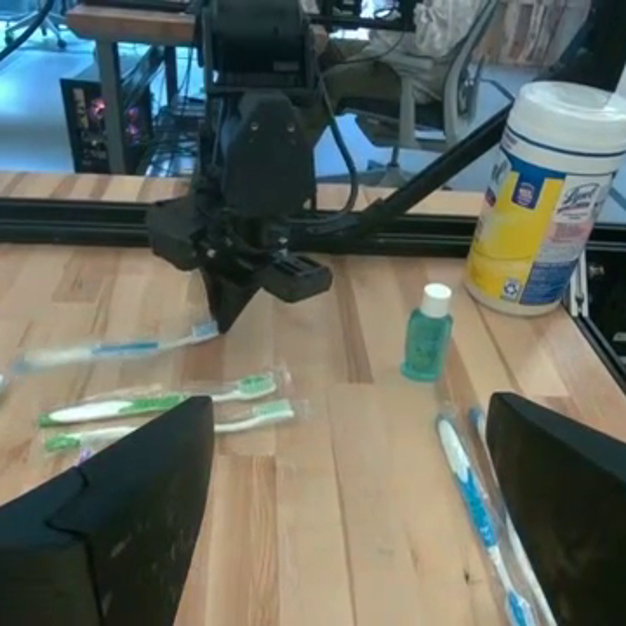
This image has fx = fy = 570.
Find: distance between gripper tips and the blue-and-white toothbrush at (482, 512). Report lengths in mm. No need to be exact. Number only.
324

In the direction the gripper is pointing, how far off is the green toothbrush at (258, 385)? Report lengths in mm. No need to be exact. Number only.
322

The green toothbrush at (258, 385) right of the gripper? (yes/no)
No

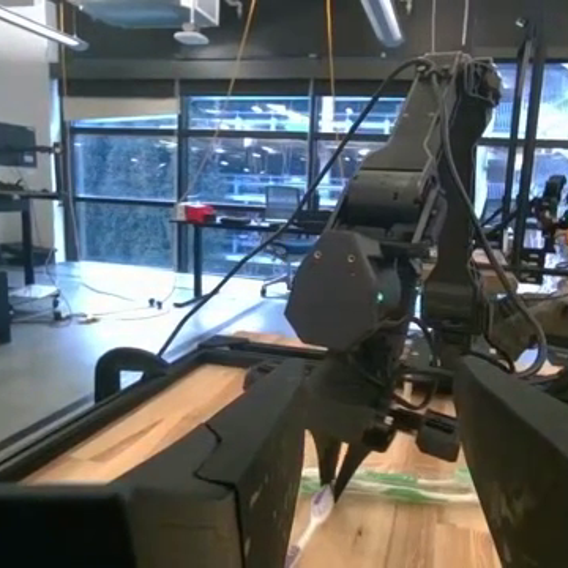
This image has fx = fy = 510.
Find: distance between gripper tips and the white toothbrush at (324, 502). Report lengths in mm. No need to be exact. Number only.
359

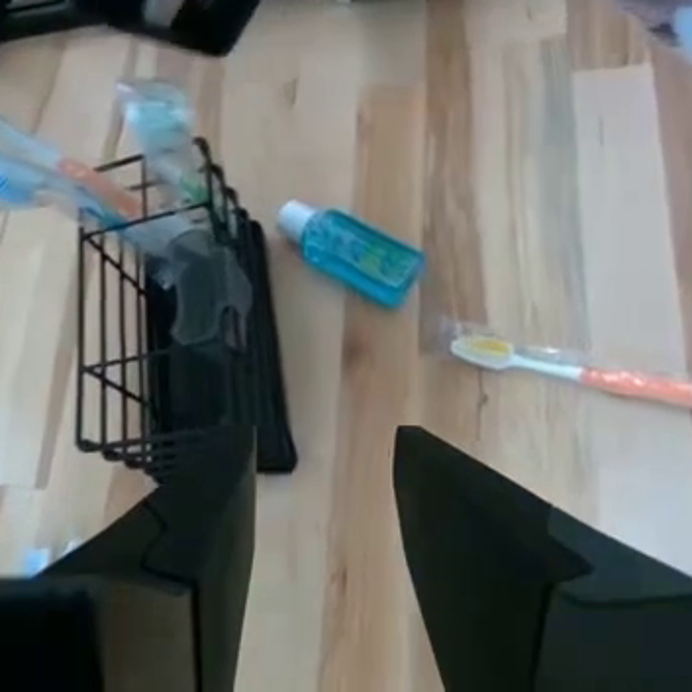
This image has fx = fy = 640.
Find: distance between gripper tips and the small blue bottle at (349, 249). Report lengths in mm. No need to be exact. Number only.
271

